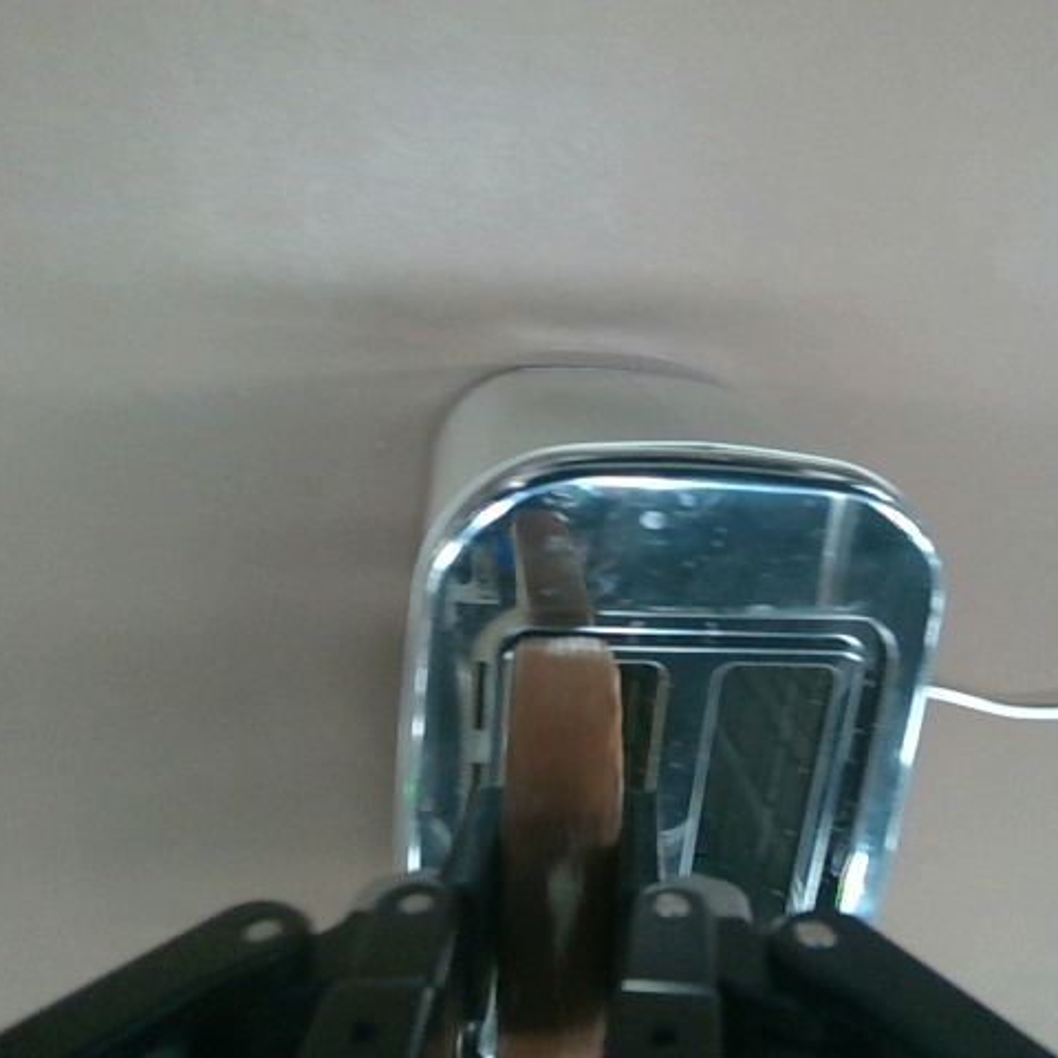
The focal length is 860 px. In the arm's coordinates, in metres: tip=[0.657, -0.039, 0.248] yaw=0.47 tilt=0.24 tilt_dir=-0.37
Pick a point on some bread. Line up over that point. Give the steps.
Bread: at (560, 825)
Going straight down, the gripper lands at: (570, 843)
Error right in the image: about -0.003 m
Error up in the image: about 0.018 m
Image right, in the arm's axes = (cos(yaw), sin(yaw)) = (cos(0.47), sin(0.47)) = (0.892, 0.453)
Image up, in the arm's axes = (-sin(yaw), cos(yaw)) = (-0.453, 0.892)
Move = error right * image right + error up * image up = -0.003 * (0.892, 0.453) + 0.018 * (-0.453, 0.892) = (-0.011, 0.015) m
Goal = tip + move = (0.657, -0.039) + (-0.011, 0.015) = (0.646, -0.024) m
Length of the move = sqrt((-0.011)^2 + 0.015^2) = 0.019 m
Already lined up (within 0.02 m)? 0.019 < 0.02, so yes
